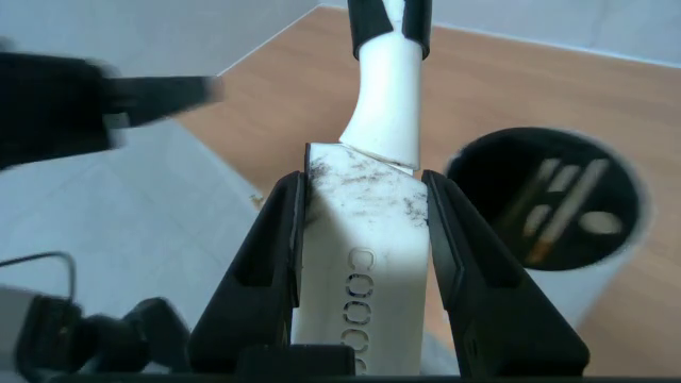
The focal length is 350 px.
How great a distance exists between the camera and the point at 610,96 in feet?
1.793

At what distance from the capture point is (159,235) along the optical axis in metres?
1.063

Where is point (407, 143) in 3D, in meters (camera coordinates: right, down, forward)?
(0.029, -0.021, 0.149)

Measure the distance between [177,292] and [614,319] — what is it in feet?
3.974

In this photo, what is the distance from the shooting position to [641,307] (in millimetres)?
347

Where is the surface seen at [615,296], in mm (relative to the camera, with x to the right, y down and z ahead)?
(291, 109, 359)

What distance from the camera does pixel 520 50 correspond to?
693 mm

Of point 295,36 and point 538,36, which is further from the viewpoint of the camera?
point 295,36

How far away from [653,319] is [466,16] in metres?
0.648

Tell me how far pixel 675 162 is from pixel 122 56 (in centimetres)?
103.0

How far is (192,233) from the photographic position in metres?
1.127

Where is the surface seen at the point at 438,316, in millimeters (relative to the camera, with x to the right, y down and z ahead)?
(112, 139, 387)

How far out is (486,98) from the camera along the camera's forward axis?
623 millimetres

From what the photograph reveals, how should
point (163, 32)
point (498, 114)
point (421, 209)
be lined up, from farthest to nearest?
1. point (163, 32)
2. point (498, 114)
3. point (421, 209)

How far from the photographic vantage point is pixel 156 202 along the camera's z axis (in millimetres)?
1012

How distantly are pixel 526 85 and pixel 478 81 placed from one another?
8.5 cm

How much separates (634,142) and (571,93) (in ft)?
0.452

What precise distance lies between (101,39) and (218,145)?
13.52 inches

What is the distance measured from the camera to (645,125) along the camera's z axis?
49.4 cm

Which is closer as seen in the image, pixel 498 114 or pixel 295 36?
pixel 498 114

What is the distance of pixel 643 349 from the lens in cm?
32.4

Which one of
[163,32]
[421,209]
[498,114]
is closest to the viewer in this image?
[421,209]

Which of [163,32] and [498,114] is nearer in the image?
[498,114]
